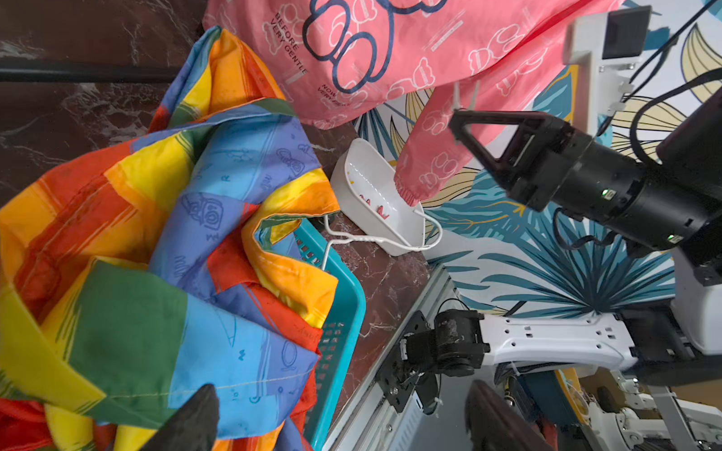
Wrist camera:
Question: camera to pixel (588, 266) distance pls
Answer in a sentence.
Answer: Looking through the camera, pixel (588, 266) is about 680 millimeters away.

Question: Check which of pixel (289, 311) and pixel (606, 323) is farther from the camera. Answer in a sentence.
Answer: Seen from the camera, of pixel (289, 311) and pixel (606, 323) the further one is pixel (606, 323).

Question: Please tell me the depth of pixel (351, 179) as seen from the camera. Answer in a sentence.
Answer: The camera sees pixel (351, 179) at a depth of 659 millimeters.

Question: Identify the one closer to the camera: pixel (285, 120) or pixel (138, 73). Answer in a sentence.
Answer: Looking at pixel (285, 120) and pixel (138, 73), the camera sits closer to pixel (285, 120).

